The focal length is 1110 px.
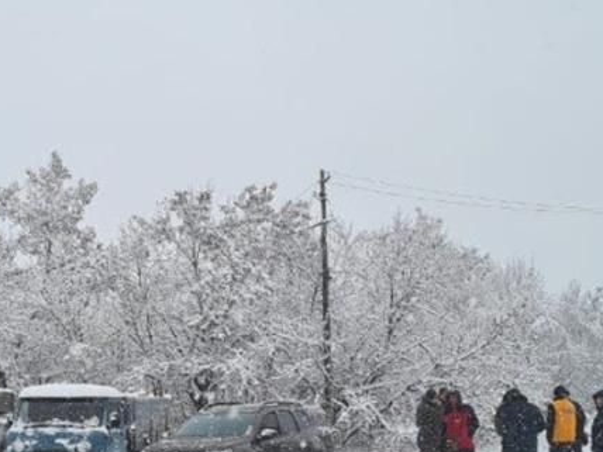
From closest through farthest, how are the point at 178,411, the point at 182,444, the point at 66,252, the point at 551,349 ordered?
the point at 182,444, the point at 178,411, the point at 66,252, the point at 551,349

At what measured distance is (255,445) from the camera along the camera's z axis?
17330 millimetres

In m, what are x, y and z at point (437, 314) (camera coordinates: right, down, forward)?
(4.57, 3.03, 38.10)

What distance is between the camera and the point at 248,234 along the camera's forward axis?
3858 centimetres

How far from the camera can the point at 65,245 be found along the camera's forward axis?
49445 mm

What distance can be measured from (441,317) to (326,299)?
541cm

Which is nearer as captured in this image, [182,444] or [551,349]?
[182,444]

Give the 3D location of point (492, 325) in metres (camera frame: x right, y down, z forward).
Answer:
(6.20, 3.30, 36.86)

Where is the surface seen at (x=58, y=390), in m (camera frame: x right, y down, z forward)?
(-4.62, 3.13, 20.62)

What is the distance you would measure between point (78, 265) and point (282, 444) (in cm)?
2450

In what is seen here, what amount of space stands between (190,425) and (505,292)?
53297 mm

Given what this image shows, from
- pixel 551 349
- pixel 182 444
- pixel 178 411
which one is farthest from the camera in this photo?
pixel 551 349

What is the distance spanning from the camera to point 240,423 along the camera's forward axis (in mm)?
17932

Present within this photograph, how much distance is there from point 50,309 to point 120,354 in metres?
3.10

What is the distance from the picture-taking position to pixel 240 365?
34488 millimetres

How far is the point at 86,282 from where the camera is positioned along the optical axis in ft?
130

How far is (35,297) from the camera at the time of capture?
39.3m

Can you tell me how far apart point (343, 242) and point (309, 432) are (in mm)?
23372

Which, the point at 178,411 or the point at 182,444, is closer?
the point at 182,444

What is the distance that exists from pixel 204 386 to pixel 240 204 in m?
6.88

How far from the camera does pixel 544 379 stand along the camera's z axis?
38.9 metres

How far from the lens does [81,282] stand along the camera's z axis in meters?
39.8
